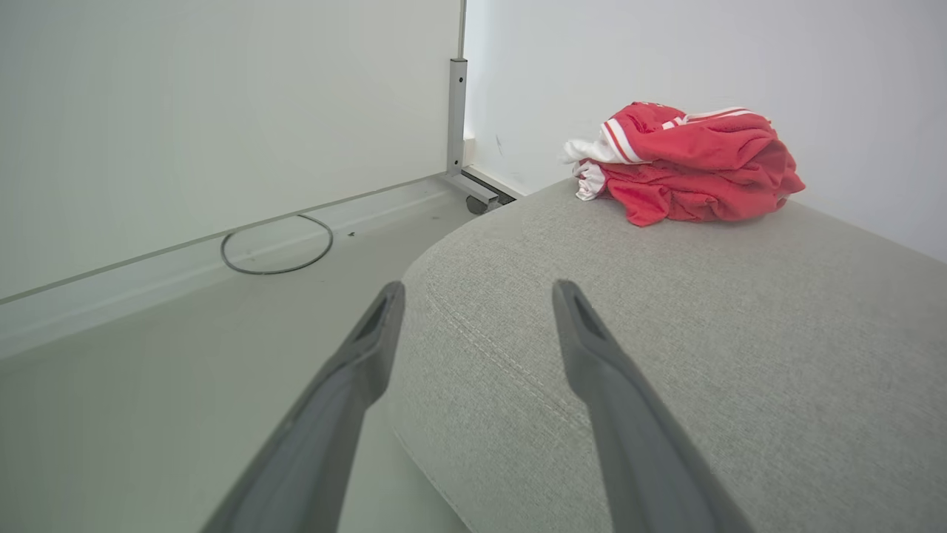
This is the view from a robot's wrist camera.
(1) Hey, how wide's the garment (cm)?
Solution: It measures about 12.0 centimetres.
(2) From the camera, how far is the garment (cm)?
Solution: The camera is 33.0 centimetres from the garment.
